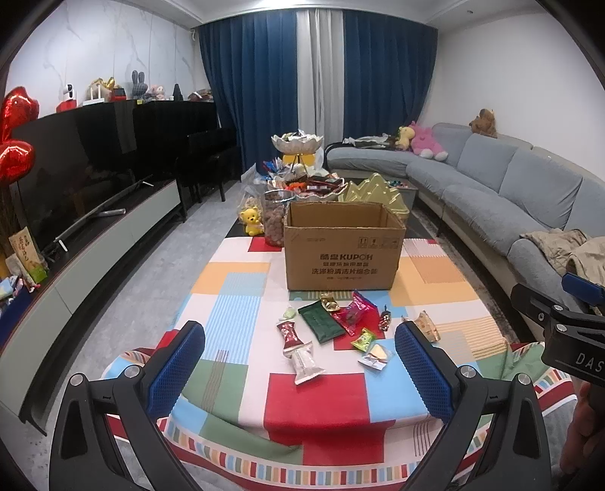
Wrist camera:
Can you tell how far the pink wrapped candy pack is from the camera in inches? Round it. Somewhere near 16 in.
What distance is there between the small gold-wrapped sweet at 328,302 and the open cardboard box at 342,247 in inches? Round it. Best guess: 5 in.
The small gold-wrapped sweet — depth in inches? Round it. The camera is 18 in from the small gold-wrapped sweet.
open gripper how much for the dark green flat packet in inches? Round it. Around 2 in across.
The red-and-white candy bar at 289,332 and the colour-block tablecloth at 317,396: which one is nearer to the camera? The colour-block tablecloth, by the look of it.
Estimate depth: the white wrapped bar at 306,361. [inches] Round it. It's about 13 in away.
